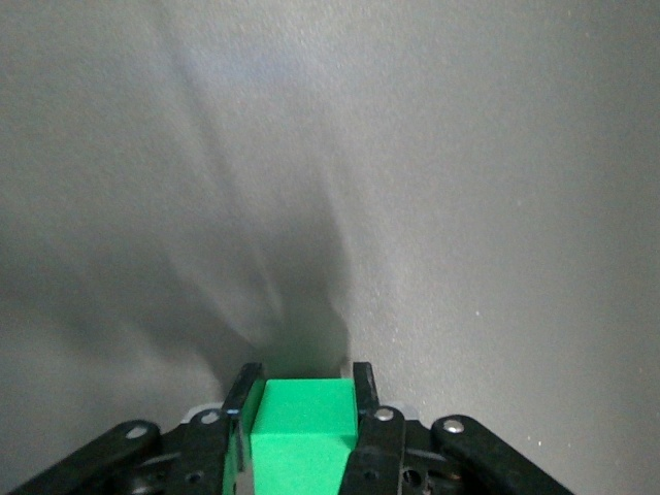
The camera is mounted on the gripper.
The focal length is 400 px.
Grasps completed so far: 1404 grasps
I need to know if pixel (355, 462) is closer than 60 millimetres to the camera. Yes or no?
no

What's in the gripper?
The gripper is holding a bright green block between its black fingers.

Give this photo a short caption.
Robot gripper above a plain grey surface

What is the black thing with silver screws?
A robot gripper

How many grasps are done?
So far, 1404 grasps have been completed.

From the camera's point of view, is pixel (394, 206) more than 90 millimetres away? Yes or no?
yes

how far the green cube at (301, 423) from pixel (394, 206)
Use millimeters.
86

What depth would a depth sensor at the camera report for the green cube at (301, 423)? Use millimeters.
128

